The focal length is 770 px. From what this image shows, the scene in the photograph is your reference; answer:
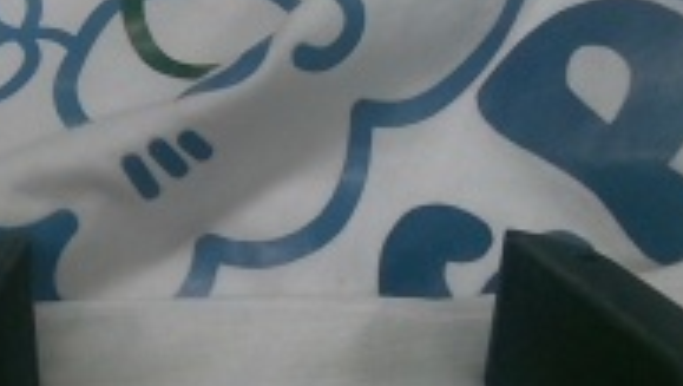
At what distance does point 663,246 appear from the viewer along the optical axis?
0.121 m

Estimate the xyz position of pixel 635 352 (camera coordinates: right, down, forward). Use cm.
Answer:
(2.8, 1.6, 8.0)

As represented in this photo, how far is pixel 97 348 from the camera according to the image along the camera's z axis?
0.324 ft

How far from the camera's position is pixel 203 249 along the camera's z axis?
11.3cm

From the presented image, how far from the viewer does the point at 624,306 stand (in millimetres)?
85

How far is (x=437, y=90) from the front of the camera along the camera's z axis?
129 mm

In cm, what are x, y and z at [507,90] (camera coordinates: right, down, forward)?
(2.5, -1.6, 13.1)

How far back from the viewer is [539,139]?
12.7cm

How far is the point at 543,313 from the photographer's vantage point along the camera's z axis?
0.307 feet

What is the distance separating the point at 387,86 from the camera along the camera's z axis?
0.413 ft

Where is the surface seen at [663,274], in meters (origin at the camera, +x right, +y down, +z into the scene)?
(0.045, 0.012, 0.119)

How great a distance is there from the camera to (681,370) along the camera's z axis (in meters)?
0.074
